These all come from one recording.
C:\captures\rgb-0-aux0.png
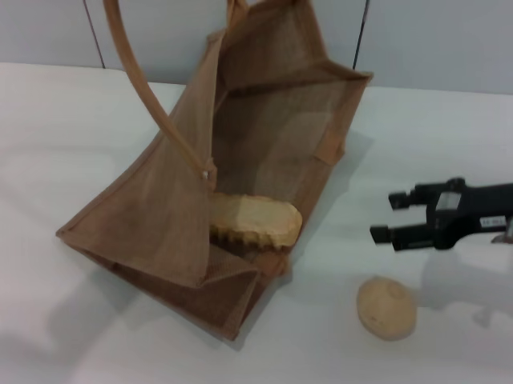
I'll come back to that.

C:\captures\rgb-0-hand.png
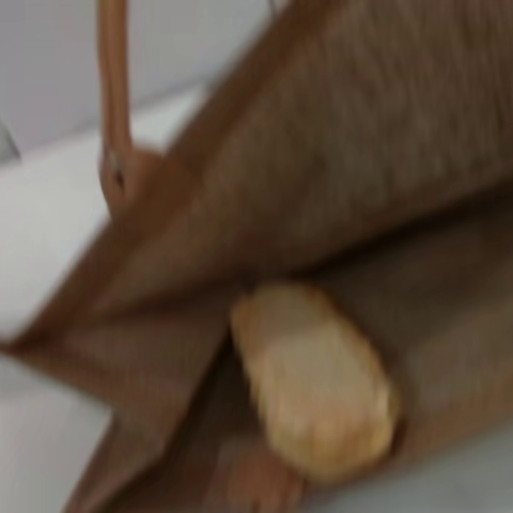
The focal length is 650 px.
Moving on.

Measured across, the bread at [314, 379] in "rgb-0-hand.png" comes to 6.5 cm.
